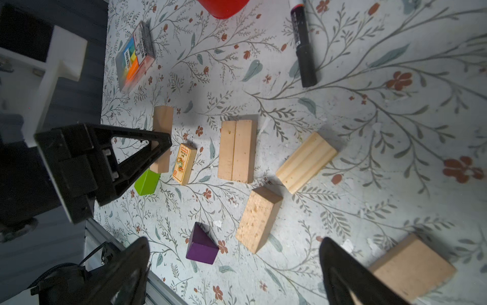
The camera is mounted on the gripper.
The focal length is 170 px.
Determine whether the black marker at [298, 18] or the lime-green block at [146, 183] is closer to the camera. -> The closer one is the black marker.
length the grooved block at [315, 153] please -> It's 6 cm long.
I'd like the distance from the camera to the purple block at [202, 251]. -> The depth is 25 cm.
